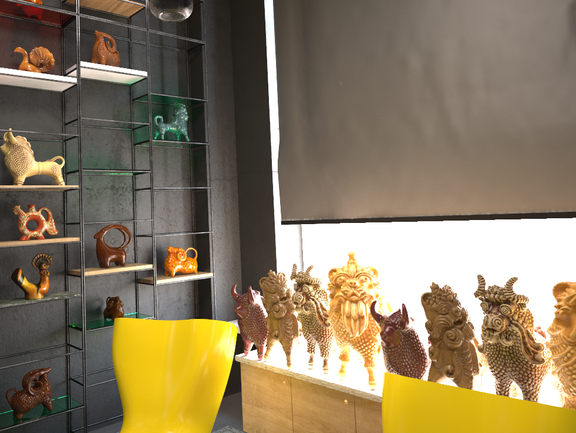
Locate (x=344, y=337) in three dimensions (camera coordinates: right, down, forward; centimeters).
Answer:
(27, 58, 258)

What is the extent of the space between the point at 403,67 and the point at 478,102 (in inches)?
21.1

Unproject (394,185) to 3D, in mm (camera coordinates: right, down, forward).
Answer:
(641, -189, 3117)

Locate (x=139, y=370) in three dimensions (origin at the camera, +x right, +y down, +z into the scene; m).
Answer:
(-0.74, 0.76, 2.64)

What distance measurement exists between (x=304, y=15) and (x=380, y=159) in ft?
4.06

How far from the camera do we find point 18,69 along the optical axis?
10.8 feet

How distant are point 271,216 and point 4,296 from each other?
1.84m

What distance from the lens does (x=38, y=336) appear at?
336 centimetres

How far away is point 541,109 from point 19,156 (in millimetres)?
2896

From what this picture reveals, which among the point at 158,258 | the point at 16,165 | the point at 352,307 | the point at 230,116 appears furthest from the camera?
the point at 230,116

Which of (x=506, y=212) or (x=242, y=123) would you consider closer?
(x=506, y=212)

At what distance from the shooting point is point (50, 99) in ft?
11.2

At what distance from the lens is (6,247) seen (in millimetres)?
2988

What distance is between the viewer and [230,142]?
4204 millimetres

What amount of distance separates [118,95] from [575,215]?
9.92 ft

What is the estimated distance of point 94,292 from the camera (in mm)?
3612

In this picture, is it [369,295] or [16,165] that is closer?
[369,295]

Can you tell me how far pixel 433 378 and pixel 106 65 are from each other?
9.31ft

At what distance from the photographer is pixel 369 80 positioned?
321 centimetres

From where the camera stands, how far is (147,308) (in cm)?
388

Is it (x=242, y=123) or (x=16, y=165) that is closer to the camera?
(x=16, y=165)

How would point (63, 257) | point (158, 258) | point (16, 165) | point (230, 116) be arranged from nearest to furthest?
point (16, 165)
point (63, 257)
point (158, 258)
point (230, 116)

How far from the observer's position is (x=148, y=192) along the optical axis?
3.90 metres
